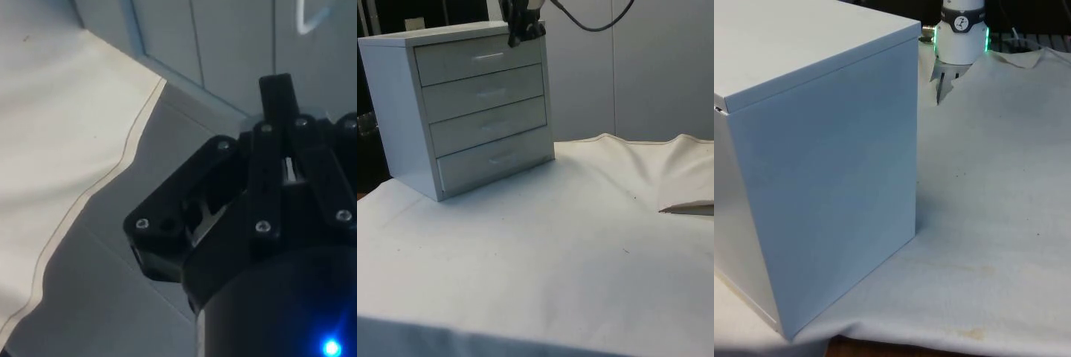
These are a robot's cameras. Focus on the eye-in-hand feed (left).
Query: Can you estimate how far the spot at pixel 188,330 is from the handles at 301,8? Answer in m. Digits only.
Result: 1.075
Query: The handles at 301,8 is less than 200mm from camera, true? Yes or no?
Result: no
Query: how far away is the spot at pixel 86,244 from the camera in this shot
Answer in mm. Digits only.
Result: 1480
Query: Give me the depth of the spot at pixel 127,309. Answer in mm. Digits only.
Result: 1357
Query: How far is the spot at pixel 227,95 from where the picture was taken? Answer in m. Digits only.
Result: 0.426
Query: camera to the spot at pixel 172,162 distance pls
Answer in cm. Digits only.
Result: 138.4
